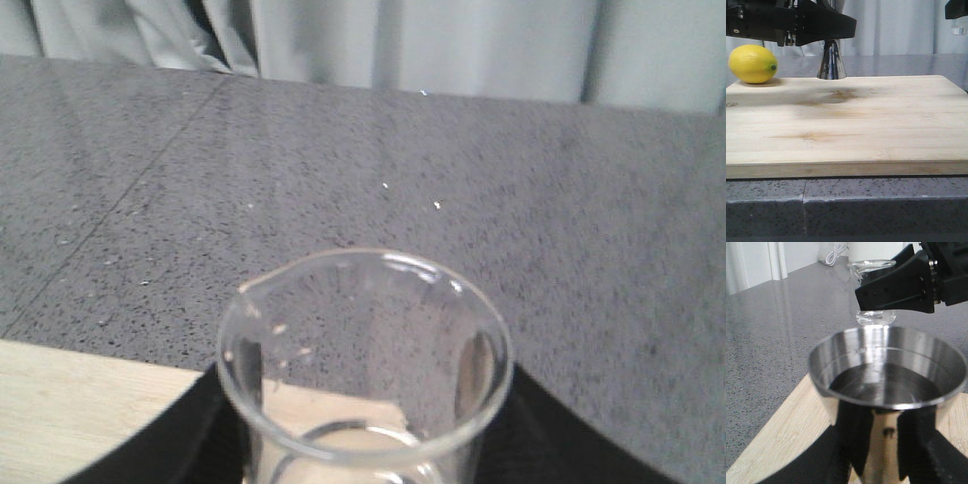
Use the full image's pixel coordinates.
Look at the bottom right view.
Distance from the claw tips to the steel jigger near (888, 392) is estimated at 1 inch.
